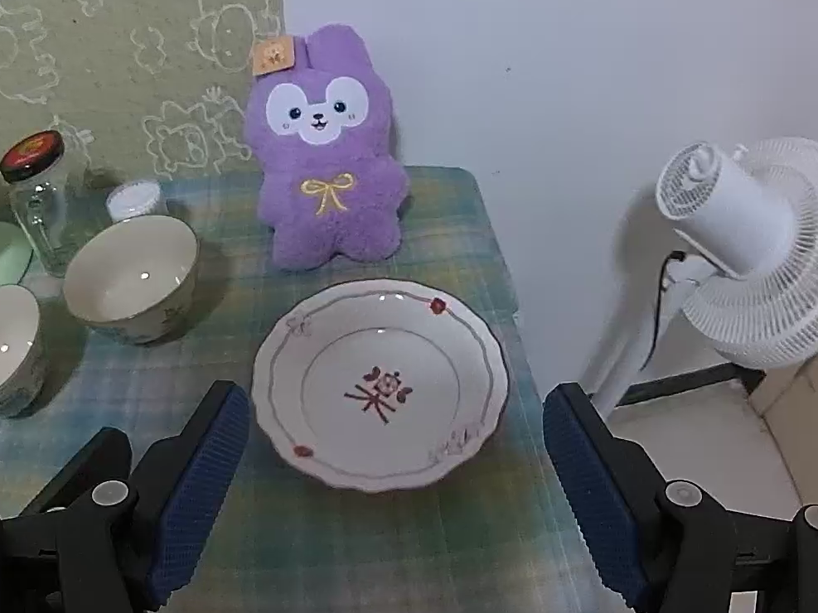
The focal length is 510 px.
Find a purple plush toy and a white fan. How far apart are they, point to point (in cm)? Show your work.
Purple plush toy: pixel (317, 118), depth ≈ 42.2 cm
White fan: pixel (778, 219), depth ≈ 43.9 cm
Gap in the image plane ≈ 48.8 cm
Depth gap = 43.9 - 42.2 = 1.7 cm
Total distance = sqrt(gap in the image plane^2 + depth gap^2) = sqrt(48.8^2 + 1.7^2) = 48.8 cm
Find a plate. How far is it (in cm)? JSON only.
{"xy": [378, 383], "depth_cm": 36.7}
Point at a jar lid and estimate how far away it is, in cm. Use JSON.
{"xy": [36, 152], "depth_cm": 38.2}
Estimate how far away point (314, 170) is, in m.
0.423
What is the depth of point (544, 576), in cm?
26.2
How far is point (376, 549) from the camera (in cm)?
28.1
